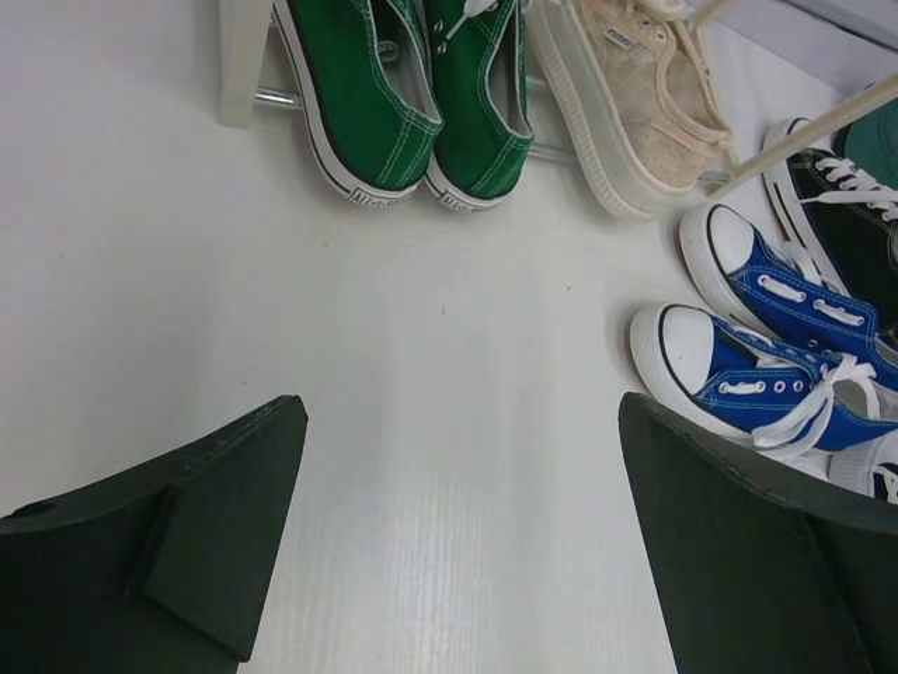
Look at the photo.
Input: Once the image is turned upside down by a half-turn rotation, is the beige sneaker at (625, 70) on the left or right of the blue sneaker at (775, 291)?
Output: Right.
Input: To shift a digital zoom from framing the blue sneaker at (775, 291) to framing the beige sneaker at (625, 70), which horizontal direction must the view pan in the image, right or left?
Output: Left.
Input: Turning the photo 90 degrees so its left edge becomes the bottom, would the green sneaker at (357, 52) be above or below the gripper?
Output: Below.
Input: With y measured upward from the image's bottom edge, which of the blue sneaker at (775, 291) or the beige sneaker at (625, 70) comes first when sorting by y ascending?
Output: The blue sneaker.
